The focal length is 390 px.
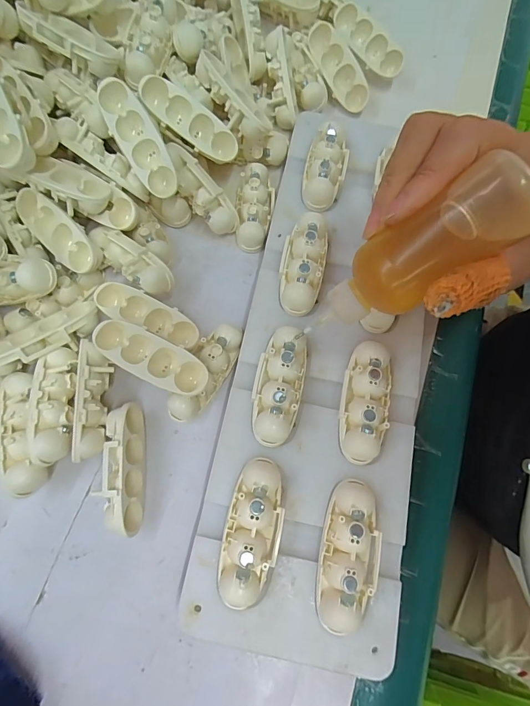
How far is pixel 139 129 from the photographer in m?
0.228

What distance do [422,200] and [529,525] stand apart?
0.235 metres

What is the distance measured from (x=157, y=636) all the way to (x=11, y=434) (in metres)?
0.122

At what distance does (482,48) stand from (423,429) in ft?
1.082

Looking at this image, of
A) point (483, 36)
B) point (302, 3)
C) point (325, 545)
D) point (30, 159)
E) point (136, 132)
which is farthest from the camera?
point (483, 36)

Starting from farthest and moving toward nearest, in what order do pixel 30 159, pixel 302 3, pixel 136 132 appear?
pixel 302 3 → pixel 136 132 → pixel 30 159

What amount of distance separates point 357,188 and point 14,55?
22.3cm

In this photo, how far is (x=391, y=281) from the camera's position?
16.2 cm

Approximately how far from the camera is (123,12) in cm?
24.7

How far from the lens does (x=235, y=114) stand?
0.782 feet

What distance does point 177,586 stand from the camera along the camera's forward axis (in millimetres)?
194

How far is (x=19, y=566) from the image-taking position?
19.5 cm

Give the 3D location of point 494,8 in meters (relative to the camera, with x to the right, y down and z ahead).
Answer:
(0.198, -0.297, 0.335)

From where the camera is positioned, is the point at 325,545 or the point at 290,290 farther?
the point at 290,290

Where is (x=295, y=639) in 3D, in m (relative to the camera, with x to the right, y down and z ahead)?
(0.014, 0.128, 0.174)

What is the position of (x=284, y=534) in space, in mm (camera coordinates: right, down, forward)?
(10, 88, 189)

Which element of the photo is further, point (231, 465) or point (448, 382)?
point (448, 382)

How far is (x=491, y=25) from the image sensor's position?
12.87 inches

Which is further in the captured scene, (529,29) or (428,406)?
(529,29)

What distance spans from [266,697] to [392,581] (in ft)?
0.265

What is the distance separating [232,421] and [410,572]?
120 millimetres

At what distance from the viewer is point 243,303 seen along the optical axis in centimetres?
24.8

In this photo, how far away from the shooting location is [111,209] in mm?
231
